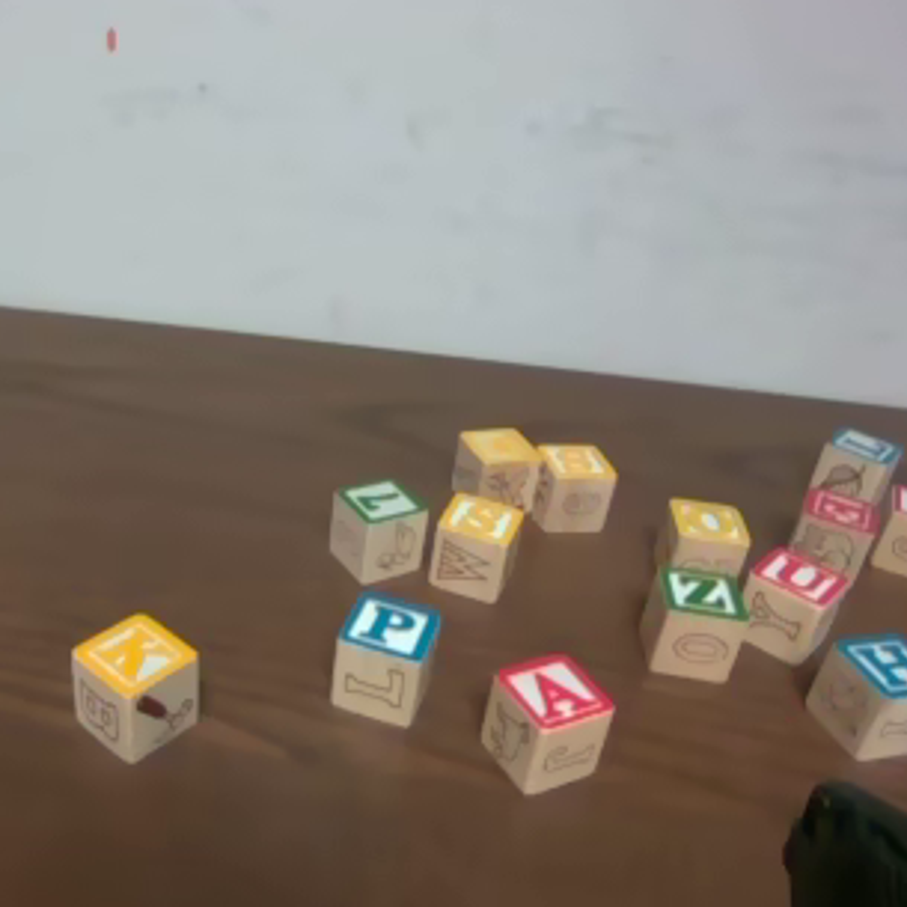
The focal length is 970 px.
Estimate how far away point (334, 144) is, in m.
0.561
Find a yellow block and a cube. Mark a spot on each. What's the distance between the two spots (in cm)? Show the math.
Yellow block: at (135, 655), depth ~ 31.2 cm
Cube: at (881, 694), depth ~ 32.2 cm
Offset in the image plane ~ 24.9 cm
Depth offset = 32.2 - 31.2 = 1.0 cm
Total distance = sqrt(offset in the image plane**2 + depth offset**2) = sqrt(24.9**2 + 1.0**2) = 24.9 cm
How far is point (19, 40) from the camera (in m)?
0.553
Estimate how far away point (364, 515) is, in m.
0.392
